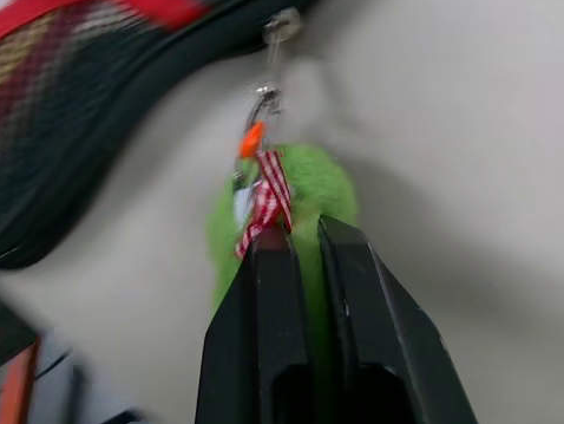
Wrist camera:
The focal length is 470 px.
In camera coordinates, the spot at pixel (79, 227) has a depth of 163 mm.
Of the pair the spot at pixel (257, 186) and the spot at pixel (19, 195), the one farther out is the spot at pixel (19, 195).
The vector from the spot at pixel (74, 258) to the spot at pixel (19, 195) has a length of 29 mm.
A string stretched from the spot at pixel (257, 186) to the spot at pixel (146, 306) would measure 76 mm.
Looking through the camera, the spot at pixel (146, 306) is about 154 mm away.
